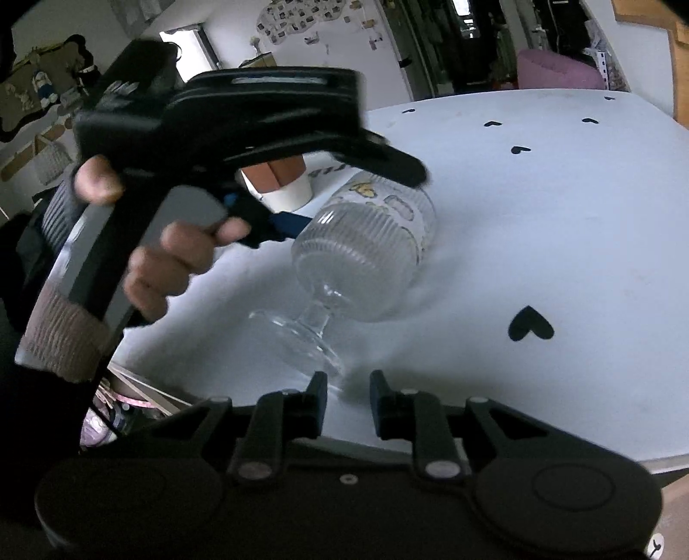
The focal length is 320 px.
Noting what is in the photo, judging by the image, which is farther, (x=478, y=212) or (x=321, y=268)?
(x=478, y=212)

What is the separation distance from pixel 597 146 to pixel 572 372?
30.9 centimetres

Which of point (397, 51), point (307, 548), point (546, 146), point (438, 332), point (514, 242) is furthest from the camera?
point (397, 51)

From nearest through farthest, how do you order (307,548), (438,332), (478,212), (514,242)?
(307,548)
(438,332)
(514,242)
(478,212)

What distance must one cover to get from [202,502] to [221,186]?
0.147 m

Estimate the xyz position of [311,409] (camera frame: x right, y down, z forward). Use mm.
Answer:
(-13, 35, 96)

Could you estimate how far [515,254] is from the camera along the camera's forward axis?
0.646ft

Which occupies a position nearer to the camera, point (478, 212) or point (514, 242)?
point (514, 242)

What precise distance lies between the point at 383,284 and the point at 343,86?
0.323 ft

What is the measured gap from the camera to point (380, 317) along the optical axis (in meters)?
0.199

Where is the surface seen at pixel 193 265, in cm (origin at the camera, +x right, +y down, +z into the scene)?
(-7.5, -1.6, 13.9)

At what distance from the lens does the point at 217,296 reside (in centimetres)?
28.9

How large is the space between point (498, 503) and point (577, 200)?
265mm

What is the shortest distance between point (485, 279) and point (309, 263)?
4.36 inches

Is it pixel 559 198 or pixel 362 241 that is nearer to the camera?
pixel 362 241

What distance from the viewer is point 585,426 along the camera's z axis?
108mm

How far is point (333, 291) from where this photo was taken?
6.57 inches

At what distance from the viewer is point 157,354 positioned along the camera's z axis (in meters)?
0.260

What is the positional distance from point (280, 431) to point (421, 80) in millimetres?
3695

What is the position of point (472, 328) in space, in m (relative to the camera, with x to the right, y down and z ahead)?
(0.067, 0.017, 0.170)

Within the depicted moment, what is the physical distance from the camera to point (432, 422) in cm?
7.6

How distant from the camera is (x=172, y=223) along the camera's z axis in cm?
12.8

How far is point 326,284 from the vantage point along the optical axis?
165mm
